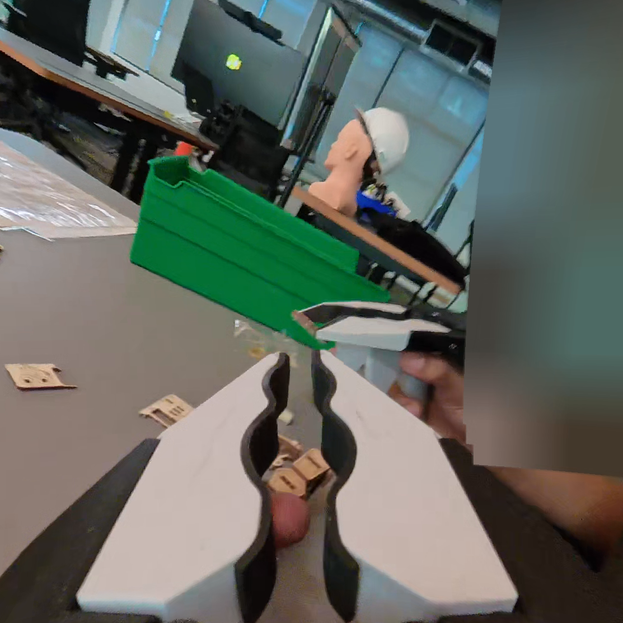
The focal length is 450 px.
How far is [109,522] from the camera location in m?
0.070

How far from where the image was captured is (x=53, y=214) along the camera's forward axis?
1.659 feet

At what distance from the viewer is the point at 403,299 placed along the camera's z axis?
4.816 metres

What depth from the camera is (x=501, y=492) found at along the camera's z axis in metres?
0.078

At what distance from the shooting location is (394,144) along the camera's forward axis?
1.741 meters

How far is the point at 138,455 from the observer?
0.281 ft

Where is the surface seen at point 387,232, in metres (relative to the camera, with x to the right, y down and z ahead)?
(0.278, -0.270, 1.746)

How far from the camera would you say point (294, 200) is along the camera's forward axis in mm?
4404

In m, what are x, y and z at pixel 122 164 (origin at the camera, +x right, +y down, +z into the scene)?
(-1.228, -0.911, 3.135)

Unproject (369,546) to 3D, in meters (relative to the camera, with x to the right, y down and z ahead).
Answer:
(0.009, 0.037, 0.066)

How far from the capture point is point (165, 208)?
475mm

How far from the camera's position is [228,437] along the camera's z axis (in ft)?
0.297
